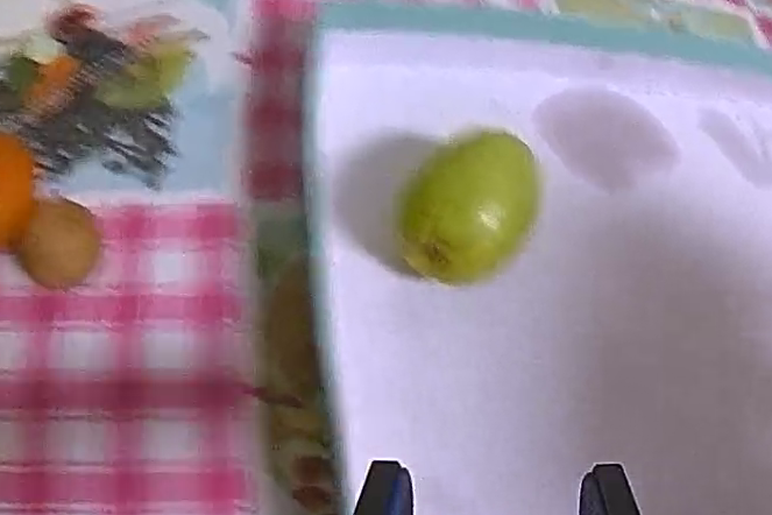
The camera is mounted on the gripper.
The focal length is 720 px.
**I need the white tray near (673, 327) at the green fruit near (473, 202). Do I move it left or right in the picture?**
Left

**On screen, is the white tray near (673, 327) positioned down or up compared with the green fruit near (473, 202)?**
Down

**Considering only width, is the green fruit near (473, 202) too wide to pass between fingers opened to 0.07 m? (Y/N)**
N

